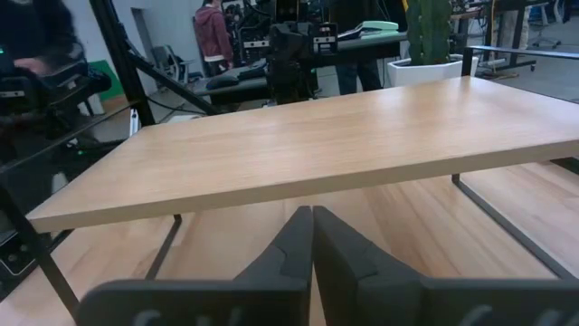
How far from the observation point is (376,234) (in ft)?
1.09

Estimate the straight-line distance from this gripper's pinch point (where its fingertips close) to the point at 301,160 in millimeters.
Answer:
95

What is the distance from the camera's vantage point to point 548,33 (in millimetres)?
4689

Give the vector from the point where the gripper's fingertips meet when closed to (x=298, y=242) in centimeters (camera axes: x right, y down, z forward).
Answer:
(-0.8, 0.1, -3.5)

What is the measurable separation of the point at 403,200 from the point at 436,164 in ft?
0.72

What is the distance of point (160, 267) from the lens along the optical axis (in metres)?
0.34

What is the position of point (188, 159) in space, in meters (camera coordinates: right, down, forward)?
(-0.079, -0.004, 0.232)

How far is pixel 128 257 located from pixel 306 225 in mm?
361

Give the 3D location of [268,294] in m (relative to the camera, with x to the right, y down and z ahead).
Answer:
(-0.002, 0.015, 0.034)

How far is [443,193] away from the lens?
384 mm

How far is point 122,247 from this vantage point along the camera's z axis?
38.5 cm

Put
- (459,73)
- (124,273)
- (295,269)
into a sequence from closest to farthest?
(295,269) → (124,273) → (459,73)

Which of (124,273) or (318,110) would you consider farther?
(124,273)

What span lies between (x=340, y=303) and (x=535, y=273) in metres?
0.28

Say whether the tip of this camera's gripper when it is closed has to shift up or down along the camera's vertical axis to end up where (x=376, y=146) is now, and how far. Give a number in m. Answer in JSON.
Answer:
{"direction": "up", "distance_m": 0.031}

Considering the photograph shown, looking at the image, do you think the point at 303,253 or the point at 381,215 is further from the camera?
the point at 381,215

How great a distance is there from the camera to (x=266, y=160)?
210mm

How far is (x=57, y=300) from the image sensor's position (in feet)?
1.04

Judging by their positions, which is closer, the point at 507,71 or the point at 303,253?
the point at 303,253

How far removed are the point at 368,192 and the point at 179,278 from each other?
0.872ft

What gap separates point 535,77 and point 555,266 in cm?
443.8

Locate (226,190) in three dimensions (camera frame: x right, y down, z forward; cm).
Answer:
(-3.8, 1.6, 18.3)

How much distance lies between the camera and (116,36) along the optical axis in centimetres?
64.6

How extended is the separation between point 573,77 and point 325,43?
13.882 ft

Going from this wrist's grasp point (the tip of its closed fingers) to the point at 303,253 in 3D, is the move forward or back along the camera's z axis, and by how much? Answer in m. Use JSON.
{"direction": "back", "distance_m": 0.040}

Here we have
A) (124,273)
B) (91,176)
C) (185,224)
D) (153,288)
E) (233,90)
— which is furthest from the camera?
(233,90)

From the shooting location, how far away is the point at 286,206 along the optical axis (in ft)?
1.36
